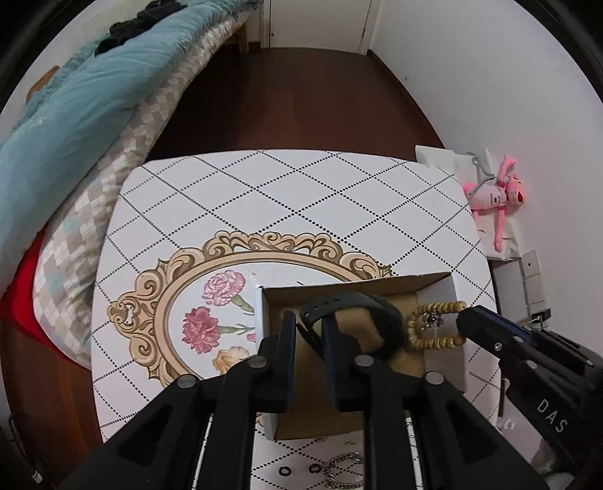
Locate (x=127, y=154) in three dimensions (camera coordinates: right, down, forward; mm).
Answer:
(-322, -186, 299)

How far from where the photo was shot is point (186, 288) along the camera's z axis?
227 mm

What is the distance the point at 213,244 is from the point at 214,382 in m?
0.20

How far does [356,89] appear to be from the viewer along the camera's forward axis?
1132mm

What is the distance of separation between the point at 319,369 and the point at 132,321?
0.705ft

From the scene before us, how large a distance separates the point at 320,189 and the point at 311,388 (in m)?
0.23

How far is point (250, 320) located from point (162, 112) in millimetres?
490

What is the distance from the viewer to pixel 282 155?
0.30m

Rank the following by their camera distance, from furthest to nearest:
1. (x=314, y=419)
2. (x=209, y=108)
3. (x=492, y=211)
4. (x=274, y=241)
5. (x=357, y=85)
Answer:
(x=357, y=85), (x=209, y=108), (x=492, y=211), (x=274, y=241), (x=314, y=419)

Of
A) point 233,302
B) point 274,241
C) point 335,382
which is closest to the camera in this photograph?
point 335,382

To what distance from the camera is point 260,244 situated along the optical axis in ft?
0.83

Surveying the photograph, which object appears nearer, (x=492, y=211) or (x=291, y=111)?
(x=492, y=211)

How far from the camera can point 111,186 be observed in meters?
0.27

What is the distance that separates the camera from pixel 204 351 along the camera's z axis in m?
0.21

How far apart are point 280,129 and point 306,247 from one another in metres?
0.88

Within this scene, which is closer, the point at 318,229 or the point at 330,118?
the point at 318,229

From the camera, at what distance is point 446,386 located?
0.06 m

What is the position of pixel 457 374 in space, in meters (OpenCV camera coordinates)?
(0.142, 0.109, 0.159)

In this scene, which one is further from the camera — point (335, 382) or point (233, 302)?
point (233, 302)

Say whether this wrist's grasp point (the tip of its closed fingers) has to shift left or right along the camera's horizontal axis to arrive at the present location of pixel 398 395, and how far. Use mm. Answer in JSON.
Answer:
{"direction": "right", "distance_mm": 31}

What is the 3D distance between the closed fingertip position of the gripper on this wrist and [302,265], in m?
0.12

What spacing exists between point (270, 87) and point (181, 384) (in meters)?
1.43

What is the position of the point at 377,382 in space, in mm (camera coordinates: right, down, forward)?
(26, 44, 69)

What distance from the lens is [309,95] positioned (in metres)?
1.05

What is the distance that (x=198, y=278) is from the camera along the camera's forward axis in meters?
0.23

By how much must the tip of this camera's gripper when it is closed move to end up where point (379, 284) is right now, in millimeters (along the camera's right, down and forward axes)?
(65, -10, 60)

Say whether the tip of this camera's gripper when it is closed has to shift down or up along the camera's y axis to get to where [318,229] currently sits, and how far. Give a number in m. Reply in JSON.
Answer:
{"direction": "up", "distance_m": 0.066}
